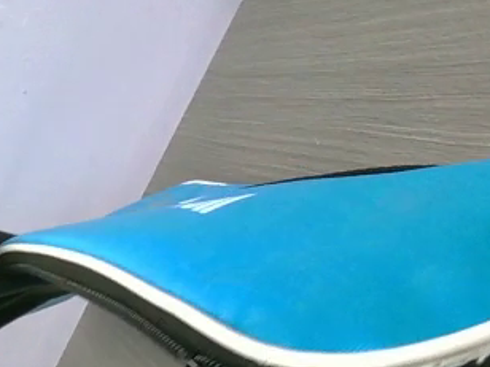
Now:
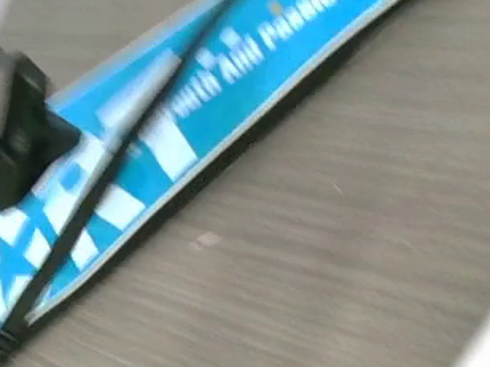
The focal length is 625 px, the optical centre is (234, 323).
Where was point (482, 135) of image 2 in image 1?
out of view
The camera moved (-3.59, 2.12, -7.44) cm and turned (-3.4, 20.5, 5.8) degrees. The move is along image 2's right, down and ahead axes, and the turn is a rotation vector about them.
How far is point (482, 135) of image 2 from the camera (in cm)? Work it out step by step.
Match in image 1: out of view, so can't triangulate
Depth ≈ 39.1 cm
